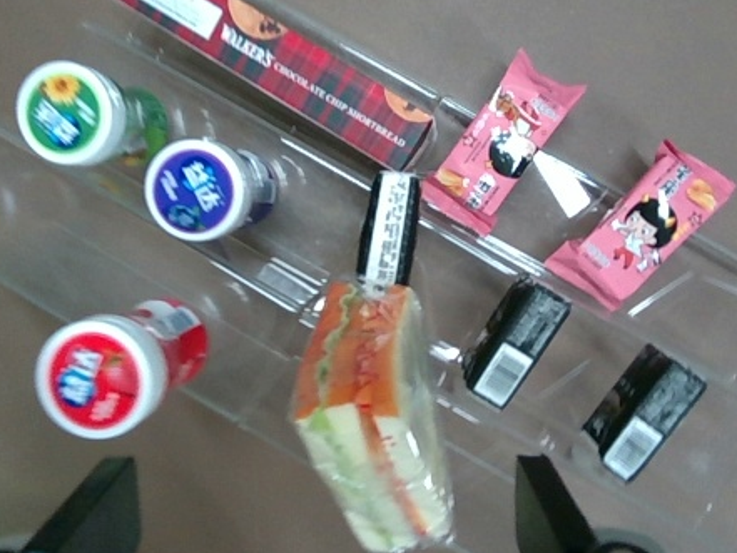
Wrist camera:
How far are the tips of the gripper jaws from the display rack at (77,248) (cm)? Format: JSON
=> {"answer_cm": 44.1}
